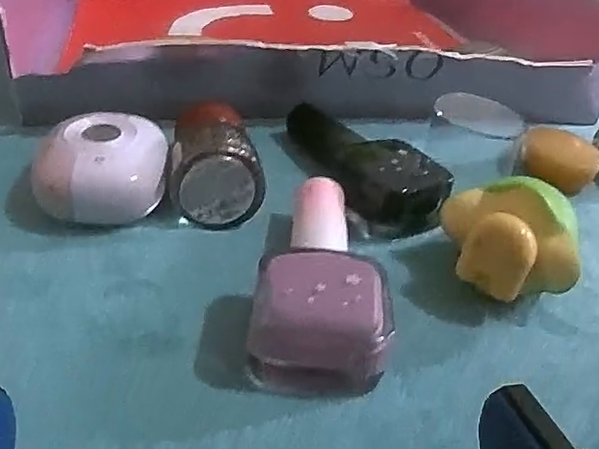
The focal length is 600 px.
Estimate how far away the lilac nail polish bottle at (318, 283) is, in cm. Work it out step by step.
Real size ≈ 3.3 cm
Edge pixels: (258, 273), (388, 295)
Size in the image = √((388 − 258)² + (295 − 273)²) = 132 px
Distance from the camera = focal length × real size / size in the image = 600 × 3.3 / 132 = 15.0 cm
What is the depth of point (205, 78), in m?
0.233
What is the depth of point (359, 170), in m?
0.194
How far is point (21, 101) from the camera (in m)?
0.228
